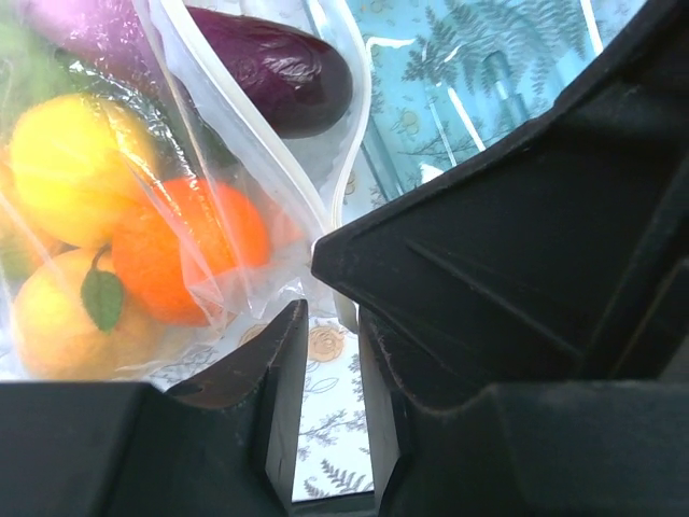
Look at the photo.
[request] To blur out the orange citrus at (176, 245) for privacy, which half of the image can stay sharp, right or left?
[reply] right
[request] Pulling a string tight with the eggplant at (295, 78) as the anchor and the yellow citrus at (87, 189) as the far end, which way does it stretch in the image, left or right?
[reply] left
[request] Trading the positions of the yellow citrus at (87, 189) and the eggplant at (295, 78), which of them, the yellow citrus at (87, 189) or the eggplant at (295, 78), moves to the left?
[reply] the eggplant
